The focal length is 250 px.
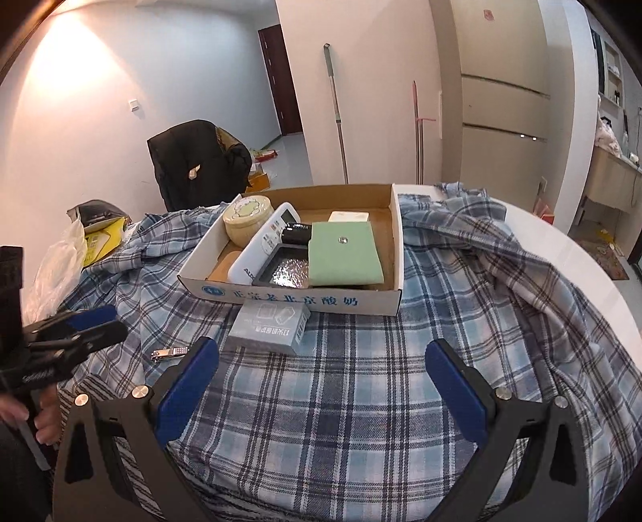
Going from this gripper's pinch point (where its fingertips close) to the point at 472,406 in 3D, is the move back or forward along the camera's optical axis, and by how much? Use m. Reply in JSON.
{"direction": "back", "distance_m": 0.068}

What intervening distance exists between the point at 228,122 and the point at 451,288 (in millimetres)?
3218

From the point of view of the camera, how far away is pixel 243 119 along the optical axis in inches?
111.02

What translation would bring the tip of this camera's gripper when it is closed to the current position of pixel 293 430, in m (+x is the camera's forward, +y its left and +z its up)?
(0.028, 0.021, -0.086)

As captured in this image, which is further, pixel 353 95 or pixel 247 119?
pixel 247 119

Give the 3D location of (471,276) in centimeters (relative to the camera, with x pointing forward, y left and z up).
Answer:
(23.0, -16.4, -0.9)

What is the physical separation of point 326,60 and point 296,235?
149.7 centimetres

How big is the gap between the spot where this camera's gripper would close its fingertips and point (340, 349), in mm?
84

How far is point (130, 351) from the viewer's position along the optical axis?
225 mm

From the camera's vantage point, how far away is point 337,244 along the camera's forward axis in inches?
10.15

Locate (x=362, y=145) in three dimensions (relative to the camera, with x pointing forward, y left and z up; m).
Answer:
(1.483, -0.281, 0.818)

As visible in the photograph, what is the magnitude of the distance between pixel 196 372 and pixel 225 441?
4.84 inches

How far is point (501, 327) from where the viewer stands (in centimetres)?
18.2

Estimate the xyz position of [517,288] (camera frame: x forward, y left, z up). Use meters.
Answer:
(0.182, -0.191, -0.020)

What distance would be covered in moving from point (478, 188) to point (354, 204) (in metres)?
1.107

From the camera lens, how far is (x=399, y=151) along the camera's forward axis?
56.79 inches

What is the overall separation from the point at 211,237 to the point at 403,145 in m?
1.505

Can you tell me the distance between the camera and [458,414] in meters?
0.068

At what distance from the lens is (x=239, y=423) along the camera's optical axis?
0.165m

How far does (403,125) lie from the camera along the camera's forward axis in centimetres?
131.5

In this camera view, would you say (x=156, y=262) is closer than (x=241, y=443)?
No

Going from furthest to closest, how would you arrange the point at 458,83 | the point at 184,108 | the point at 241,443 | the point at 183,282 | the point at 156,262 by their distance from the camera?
the point at 184,108 > the point at 458,83 > the point at 156,262 > the point at 183,282 > the point at 241,443

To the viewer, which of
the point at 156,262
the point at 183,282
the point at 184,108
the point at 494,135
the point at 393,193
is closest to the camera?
the point at 183,282

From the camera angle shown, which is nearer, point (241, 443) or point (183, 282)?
point (241, 443)

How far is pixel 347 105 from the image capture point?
1316mm

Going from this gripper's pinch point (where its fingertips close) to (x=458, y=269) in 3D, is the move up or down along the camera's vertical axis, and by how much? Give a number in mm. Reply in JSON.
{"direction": "up", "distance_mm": 35}

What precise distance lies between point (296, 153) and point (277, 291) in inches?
125.94
